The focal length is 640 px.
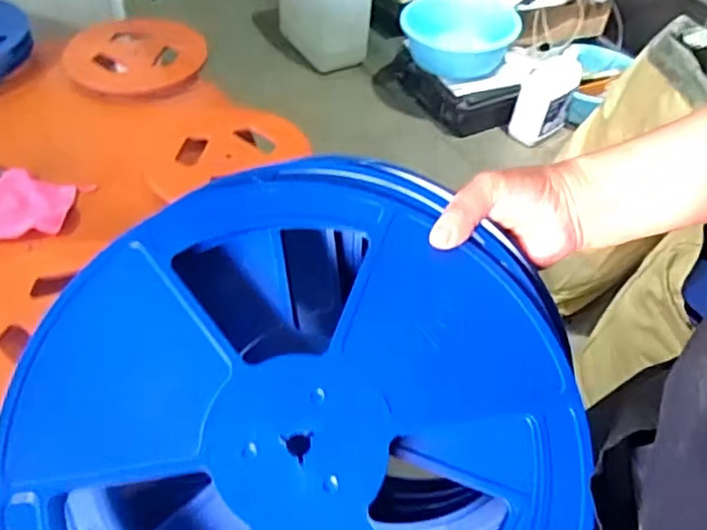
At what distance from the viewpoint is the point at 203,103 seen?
1139 millimetres

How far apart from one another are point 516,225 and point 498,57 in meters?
1.61

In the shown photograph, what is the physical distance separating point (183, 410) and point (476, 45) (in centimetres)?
174.7

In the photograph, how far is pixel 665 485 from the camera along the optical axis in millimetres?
271

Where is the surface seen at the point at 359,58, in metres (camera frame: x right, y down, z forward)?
(0.022, -0.694, 2.158)

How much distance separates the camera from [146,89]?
1.18 meters

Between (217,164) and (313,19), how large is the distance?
3.811ft

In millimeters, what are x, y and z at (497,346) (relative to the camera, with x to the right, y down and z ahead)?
(86, 49, 389)

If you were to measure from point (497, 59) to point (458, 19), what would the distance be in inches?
6.56

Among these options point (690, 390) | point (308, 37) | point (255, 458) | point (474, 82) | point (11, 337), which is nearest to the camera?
point (690, 390)

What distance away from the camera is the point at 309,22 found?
205.4 centimetres

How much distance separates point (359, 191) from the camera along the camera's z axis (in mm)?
425

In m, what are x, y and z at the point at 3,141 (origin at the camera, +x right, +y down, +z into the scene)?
(-0.576, -0.203, 1.051)

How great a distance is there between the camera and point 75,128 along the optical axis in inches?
43.19

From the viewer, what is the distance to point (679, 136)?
404mm

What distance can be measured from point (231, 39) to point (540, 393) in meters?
1.95

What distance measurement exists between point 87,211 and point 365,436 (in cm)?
75.9

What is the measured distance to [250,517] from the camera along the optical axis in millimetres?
346

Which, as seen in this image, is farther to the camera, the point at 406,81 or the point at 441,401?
the point at 406,81

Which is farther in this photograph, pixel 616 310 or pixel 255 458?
pixel 616 310

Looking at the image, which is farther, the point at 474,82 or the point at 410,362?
the point at 474,82

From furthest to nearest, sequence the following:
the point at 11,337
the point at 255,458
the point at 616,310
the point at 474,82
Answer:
the point at 474,82, the point at 616,310, the point at 11,337, the point at 255,458

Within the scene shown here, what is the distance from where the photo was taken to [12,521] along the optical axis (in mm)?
337
